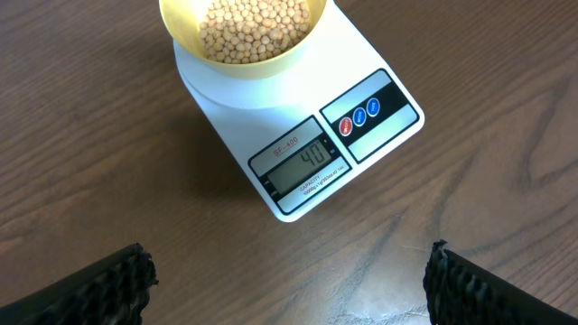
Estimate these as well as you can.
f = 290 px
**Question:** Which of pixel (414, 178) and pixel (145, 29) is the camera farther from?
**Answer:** Pixel (145, 29)

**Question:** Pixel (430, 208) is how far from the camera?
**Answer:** About 245 millimeters

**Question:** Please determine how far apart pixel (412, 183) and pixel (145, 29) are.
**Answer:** About 296 millimeters

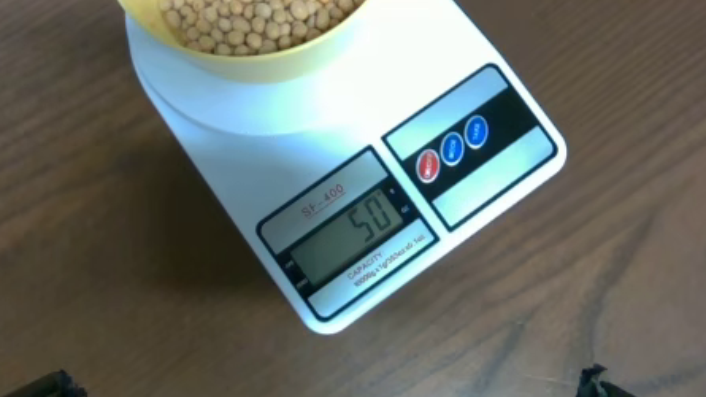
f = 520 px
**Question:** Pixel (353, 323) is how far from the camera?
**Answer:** About 246 millimeters

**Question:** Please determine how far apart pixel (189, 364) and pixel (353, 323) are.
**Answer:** About 82 millimeters

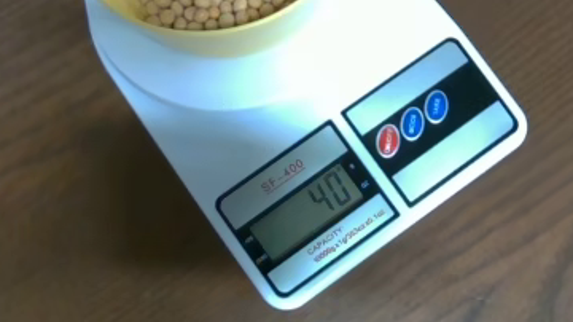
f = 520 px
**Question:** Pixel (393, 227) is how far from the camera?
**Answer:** About 238 millimeters

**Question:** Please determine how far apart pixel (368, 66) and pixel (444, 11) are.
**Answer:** About 53 millimeters

